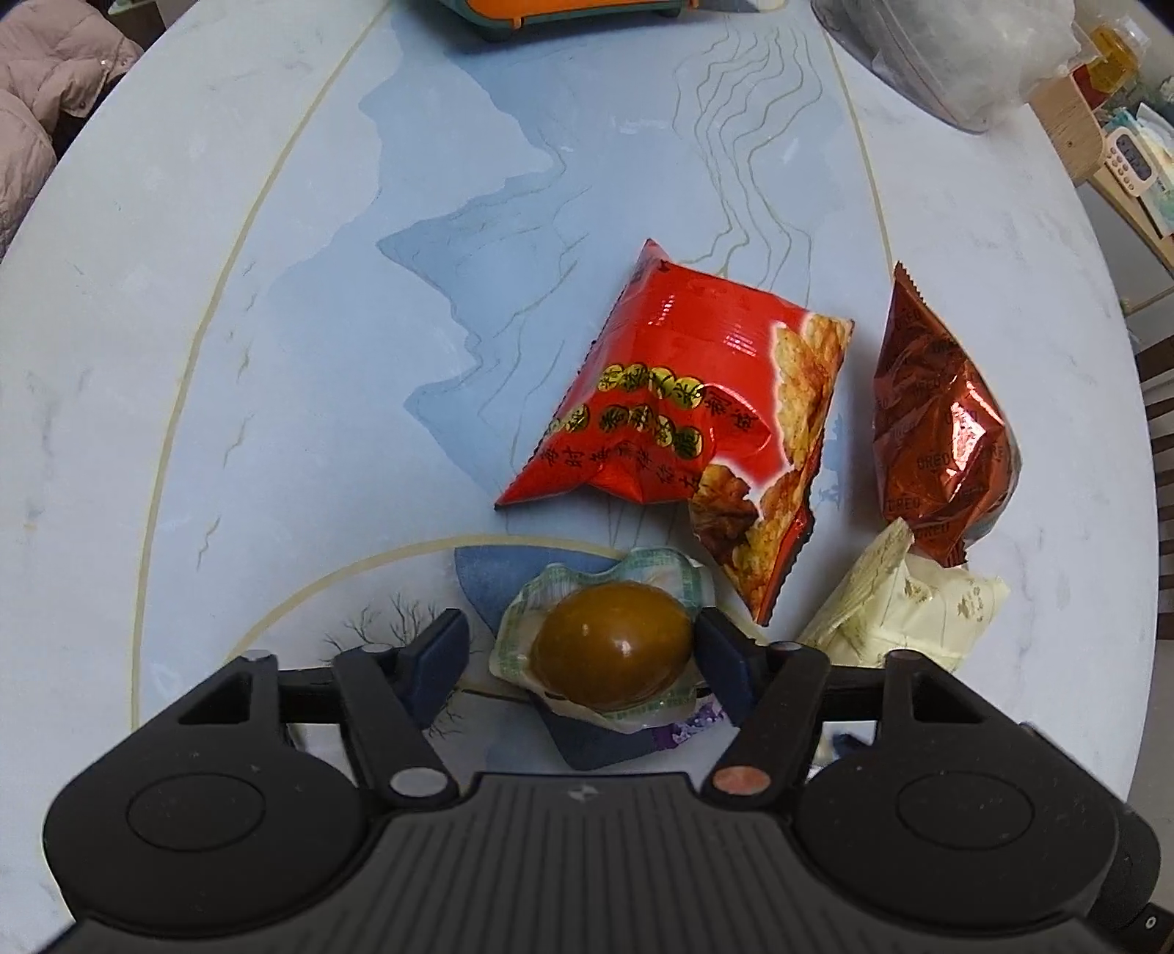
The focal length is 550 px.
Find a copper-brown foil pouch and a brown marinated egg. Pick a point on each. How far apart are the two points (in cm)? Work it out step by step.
Copper-brown foil pouch: at (943, 442), depth ~ 14.8 cm
Brown marinated egg: at (613, 643), depth ~ 13.3 cm
Difference in the image plane ~ 12.0 cm
Depth difference = 14.8 - 13.3 = 1.5 cm
Total distance = sqrt(difference in the image plane**2 + depth difference**2) = sqrt(12.0**2 + 1.5**2) = 12.1 cm
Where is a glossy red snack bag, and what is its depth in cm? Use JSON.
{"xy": [698, 395], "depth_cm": 12.6}
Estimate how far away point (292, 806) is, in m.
0.051
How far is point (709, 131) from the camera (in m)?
0.223
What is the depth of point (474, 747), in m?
0.159
